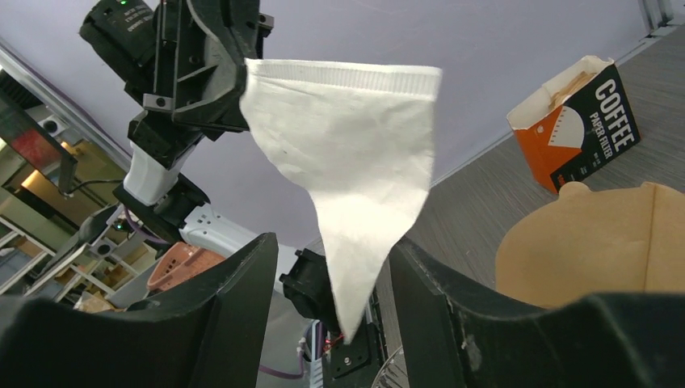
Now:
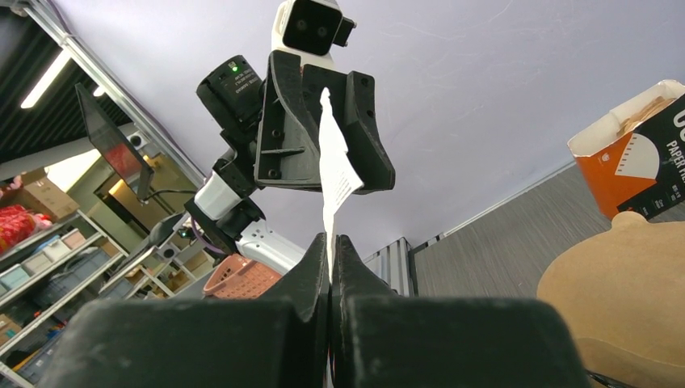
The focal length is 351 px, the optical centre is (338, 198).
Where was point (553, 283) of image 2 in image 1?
[509, 252]
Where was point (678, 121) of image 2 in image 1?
[599, 94]
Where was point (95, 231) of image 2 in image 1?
[9, 230]
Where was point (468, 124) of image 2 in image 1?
hidden
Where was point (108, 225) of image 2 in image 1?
[25, 223]
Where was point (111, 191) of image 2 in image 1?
[25, 184]
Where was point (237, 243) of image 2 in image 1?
[181, 231]
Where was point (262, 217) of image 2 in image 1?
[207, 201]
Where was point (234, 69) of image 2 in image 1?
moved
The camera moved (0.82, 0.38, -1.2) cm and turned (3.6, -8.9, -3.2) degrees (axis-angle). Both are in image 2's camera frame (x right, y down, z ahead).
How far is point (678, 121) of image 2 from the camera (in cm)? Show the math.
Match in image 1: (599, 94)
Lens distortion: small
With the camera's turn undone = (599, 94) rotated by (-3.6, 8.9, 3.2) degrees = (696, 123)
Parallax in x = 696 - 678 = 18 px
Pixels from centre = 696 - 338 = 358 px
Depth = (focal length × move right - pixels from centre × move ahead) / parallax = (351 × 0.82 - 358 × (-1.2)) / 18 = (287.82 - (-429.6)) / 18 = 717.42 / 18 = 39.9 cm
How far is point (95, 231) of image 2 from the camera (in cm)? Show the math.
Match in image 1: (9, 230)
Lens distortion: small
With the camera's turn undone = (9, 230) rotated by (-3.6, 8.9, 3.2) degrees = (96, 232)
Parallax in x = 96 - 95 = 1 px, too small to triangulate
Estimated depth ≈ 347.5 cm
